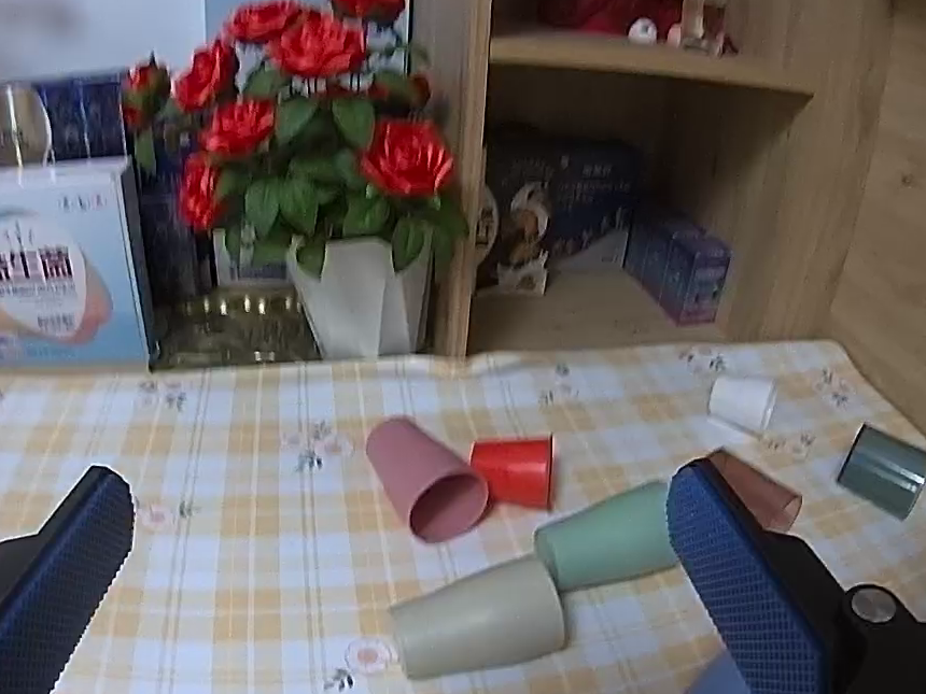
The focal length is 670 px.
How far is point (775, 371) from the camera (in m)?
0.729
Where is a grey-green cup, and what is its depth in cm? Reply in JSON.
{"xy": [618, 540], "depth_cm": 43.8}
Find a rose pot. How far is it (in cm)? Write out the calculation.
Pixel: (367, 312)
Opposite edges: (300, 299), (424, 299)
Span in pixels = 424 − 300 = 124 px
Physical span ≈ 13.3 cm
Distance from the camera = focal length × physical span ÷ span in pixels = 670 × 13.3 ÷ 124 = 71.9 cm
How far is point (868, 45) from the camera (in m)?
0.623
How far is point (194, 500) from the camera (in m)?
0.535
